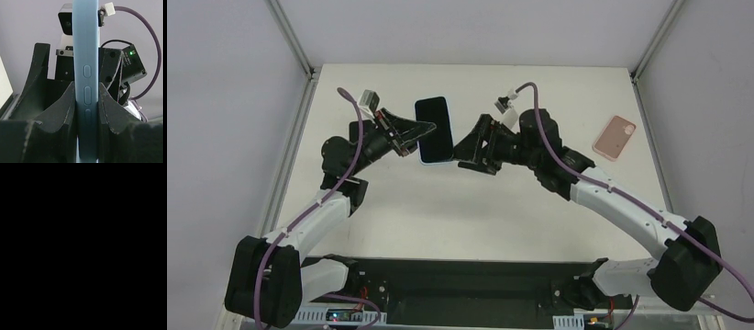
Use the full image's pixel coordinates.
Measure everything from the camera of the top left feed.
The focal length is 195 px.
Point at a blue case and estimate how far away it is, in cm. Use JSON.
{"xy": [87, 40], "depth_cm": 8.5}
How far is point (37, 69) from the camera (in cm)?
25.1
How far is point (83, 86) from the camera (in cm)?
9.4
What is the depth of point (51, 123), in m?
0.073
